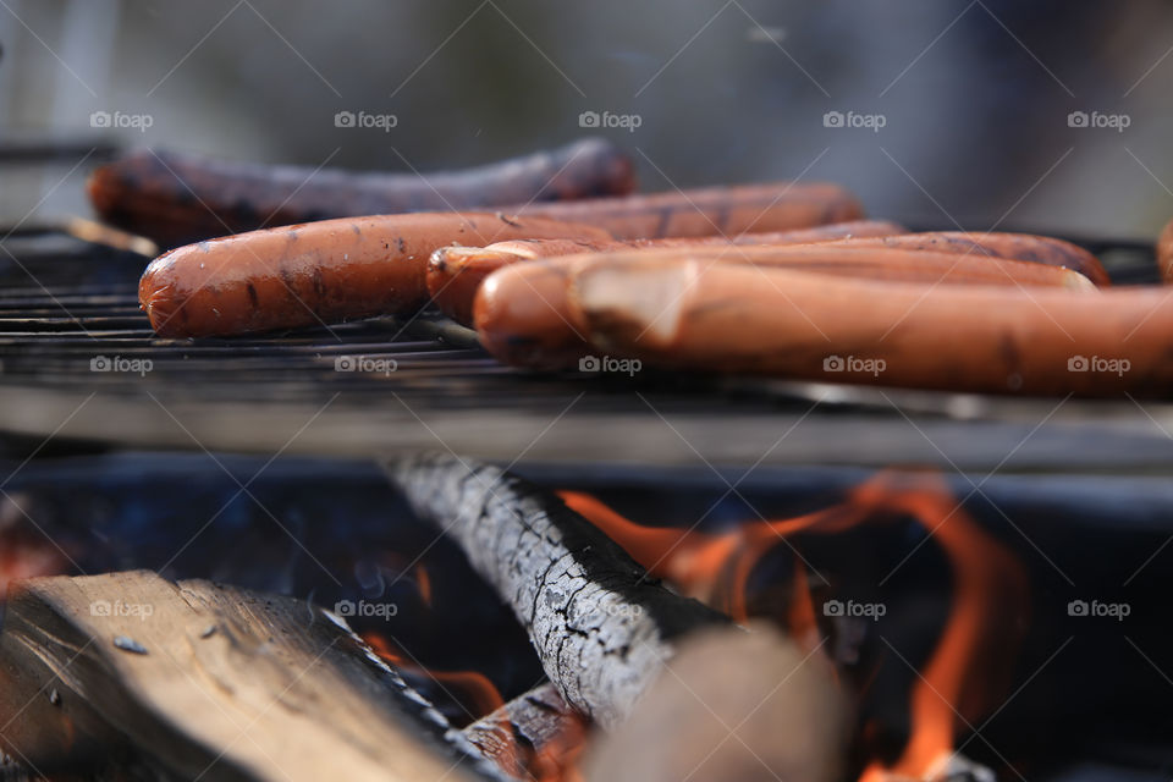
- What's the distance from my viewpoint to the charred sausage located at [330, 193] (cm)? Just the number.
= 28.2
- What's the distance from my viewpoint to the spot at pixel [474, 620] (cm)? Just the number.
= 22.0
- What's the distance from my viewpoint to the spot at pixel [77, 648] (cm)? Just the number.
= 16.6
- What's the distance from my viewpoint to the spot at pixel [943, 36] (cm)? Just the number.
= 38.5
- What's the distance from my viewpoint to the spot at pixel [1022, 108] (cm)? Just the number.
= 38.2
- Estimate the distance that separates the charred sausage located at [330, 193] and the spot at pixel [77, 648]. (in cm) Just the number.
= 14.8
